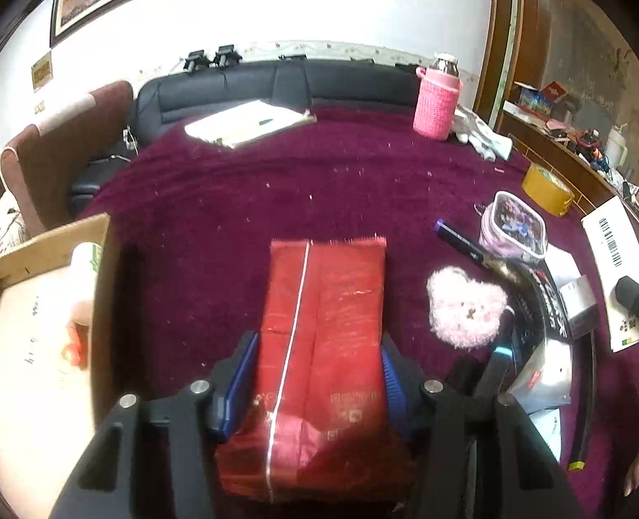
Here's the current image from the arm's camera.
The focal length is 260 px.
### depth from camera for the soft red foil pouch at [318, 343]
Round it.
Around 4 inches

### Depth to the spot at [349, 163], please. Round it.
Around 12 inches

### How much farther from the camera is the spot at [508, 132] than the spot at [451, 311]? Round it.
Around 33 inches

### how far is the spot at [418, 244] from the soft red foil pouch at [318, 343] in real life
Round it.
Around 6 inches

